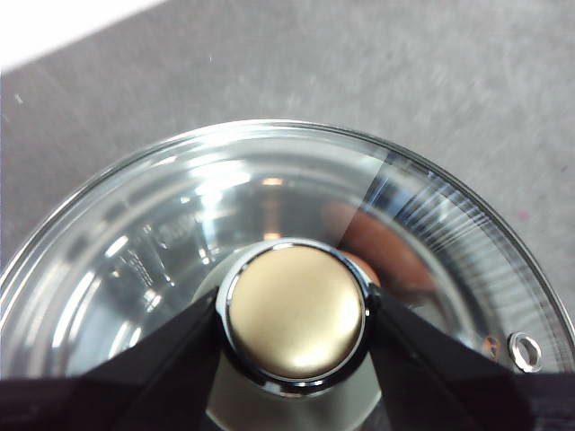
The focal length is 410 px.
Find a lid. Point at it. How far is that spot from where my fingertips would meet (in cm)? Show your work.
Where the fingertips would meet: at (293, 298), depth: about 13.3 cm
Lid: at (124, 255), depth: about 21.8 cm
Forward = object depth - fingertip depth = 21.8 - 13.3 = 8.5 cm
Right of the fingertips: about -9.0 cm
Down from the fingertips: about -0.6 cm
Total distance = sqrt(forward^2 + right^2 + down^2) = sqrt(8.5^2 + (-9.0)^2 + (-0.6)^2) = 12.4 cm
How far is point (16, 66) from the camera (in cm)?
48.3
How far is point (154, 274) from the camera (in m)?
0.235
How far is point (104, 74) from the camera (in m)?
0.483
